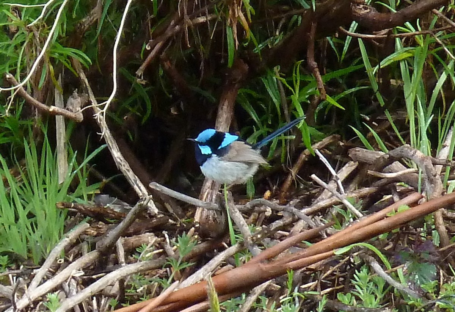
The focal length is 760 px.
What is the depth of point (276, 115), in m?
0.969
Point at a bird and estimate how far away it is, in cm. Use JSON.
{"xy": [231, 154], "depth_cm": 101.2}
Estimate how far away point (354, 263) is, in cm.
70.6
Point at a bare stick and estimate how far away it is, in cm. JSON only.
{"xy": [113, 145], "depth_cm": 83.7}
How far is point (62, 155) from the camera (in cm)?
89.2
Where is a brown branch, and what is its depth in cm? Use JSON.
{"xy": [314, 63], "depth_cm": 85.4}
